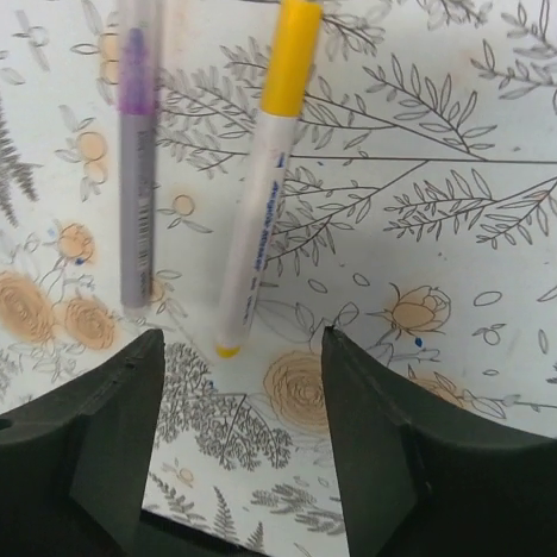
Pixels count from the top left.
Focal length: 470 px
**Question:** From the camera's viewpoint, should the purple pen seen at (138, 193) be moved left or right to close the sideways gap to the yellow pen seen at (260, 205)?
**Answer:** Right

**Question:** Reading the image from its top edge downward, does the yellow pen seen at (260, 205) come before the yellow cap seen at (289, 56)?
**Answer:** No

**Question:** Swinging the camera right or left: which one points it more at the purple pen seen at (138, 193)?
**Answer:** Left

